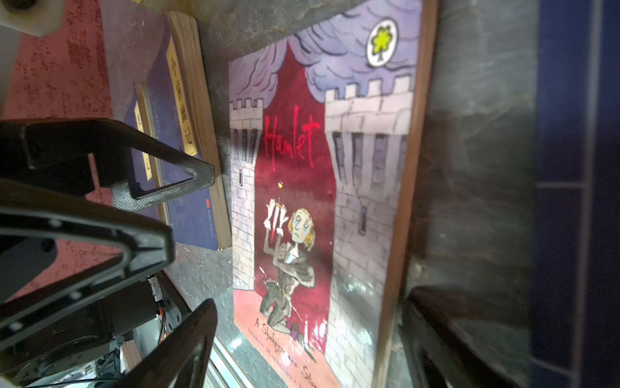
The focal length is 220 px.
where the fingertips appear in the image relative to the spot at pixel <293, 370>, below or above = Above.
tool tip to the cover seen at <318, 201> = 2 inches.
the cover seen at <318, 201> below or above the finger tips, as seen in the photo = Above.
